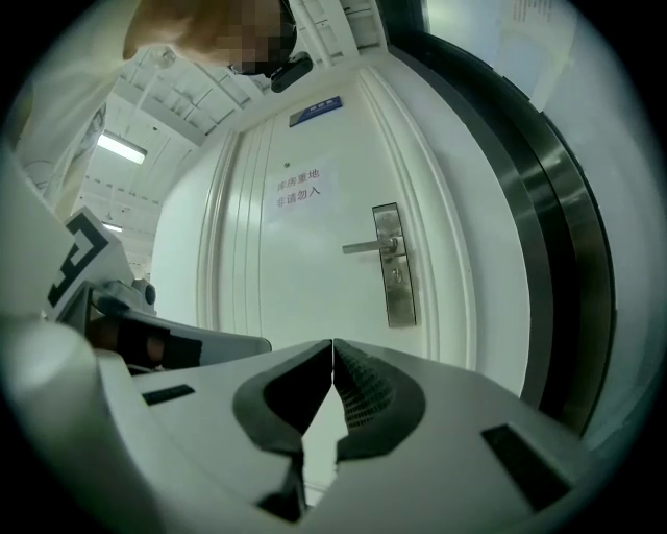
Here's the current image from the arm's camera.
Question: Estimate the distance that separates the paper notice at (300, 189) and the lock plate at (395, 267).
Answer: roughly 43.1 cm

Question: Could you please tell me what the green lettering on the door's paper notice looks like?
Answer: The lettering on the notice is actually red, not green, and is made up of Chinese characters.

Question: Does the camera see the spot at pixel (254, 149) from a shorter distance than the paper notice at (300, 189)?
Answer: no

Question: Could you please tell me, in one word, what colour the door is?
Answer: White

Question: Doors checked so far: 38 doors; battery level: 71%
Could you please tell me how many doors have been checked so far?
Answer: 38 doors

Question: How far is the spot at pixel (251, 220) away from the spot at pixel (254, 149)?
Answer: roughly 48.6 cm

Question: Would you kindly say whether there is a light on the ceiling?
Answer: Yes, there is a lit light on the ceiling.

